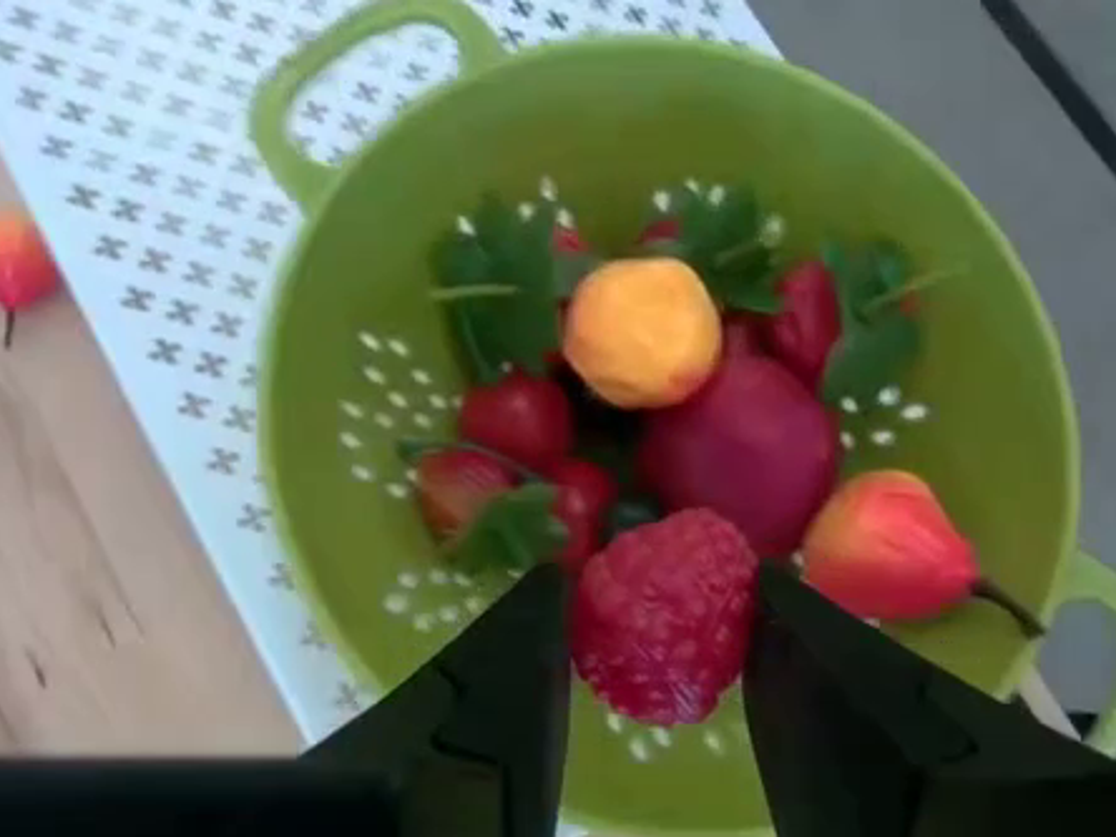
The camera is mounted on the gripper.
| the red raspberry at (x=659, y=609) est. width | 2 cm. |
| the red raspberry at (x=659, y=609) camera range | 9 cm. |
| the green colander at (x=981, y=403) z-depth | 17 cm. |
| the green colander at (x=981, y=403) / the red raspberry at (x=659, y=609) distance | 11 cm. |
